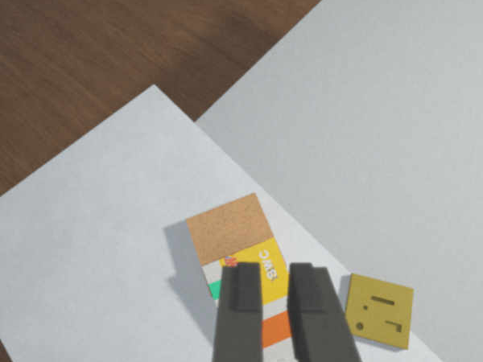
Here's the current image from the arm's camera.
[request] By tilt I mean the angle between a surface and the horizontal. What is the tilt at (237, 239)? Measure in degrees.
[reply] 0
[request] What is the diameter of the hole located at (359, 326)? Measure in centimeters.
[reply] 0.8
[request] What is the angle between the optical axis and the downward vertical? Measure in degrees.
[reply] 24
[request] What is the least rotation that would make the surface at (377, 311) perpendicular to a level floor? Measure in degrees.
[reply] 90
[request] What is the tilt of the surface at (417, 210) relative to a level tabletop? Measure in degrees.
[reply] 0
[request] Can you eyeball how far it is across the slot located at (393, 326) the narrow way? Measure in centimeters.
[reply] 0.8
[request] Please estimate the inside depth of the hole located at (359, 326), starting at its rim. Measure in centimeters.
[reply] 0.8
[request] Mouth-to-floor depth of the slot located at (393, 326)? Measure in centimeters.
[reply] 0.4
